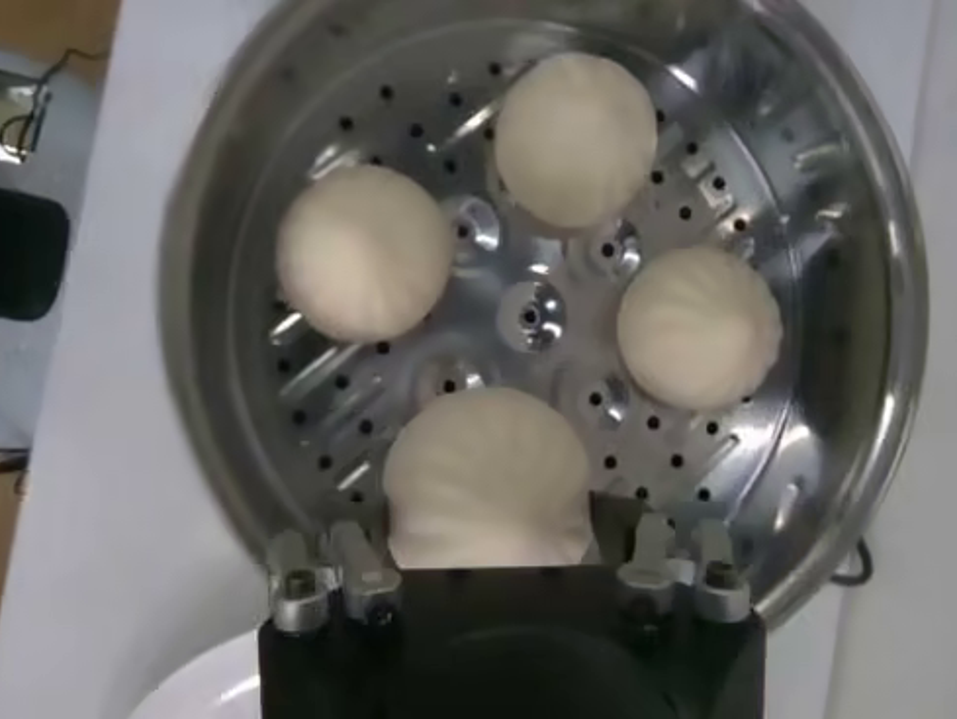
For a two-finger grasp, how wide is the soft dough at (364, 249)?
2.8 inches.
